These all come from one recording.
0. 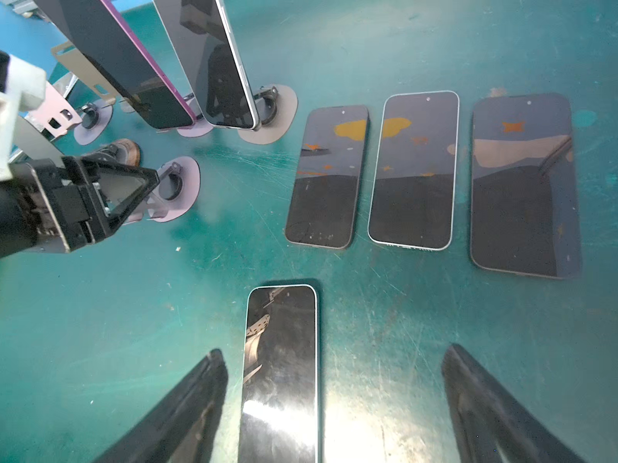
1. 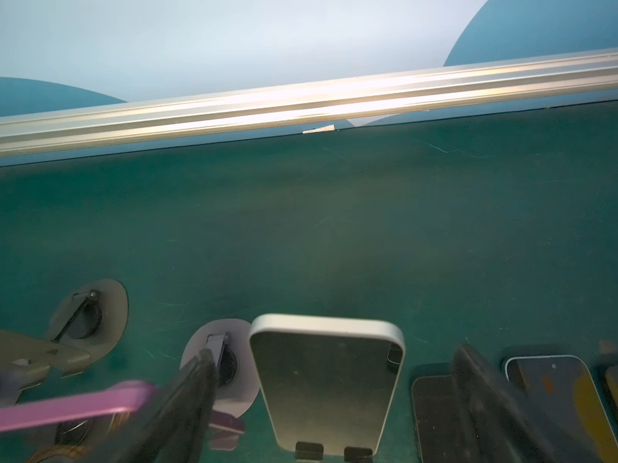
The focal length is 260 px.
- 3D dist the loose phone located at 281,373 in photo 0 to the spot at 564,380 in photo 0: 20.7 centimeters
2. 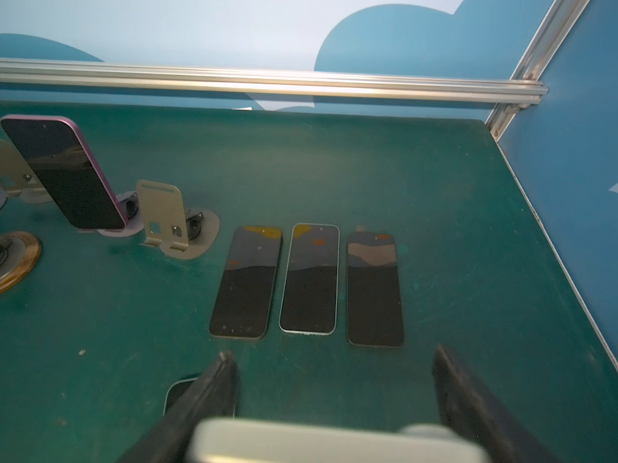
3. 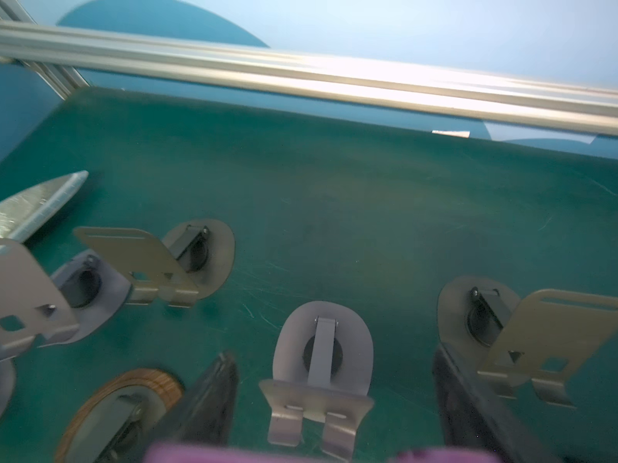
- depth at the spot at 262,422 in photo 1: 25.0 centimeters
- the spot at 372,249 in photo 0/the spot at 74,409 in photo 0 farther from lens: The spot at 74,409 in photo 0
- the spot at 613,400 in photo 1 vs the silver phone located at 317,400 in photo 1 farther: The spot at 613,400 in photo 1
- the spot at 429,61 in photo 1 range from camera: 29.1 centimeters
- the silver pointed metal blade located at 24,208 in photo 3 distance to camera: 29.6 centimeters
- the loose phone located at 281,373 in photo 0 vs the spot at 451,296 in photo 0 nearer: The spot at 451,296 in photo 0
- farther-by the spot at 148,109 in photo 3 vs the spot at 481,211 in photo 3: 12.4 centimeters
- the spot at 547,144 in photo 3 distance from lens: 29.6 centimeters
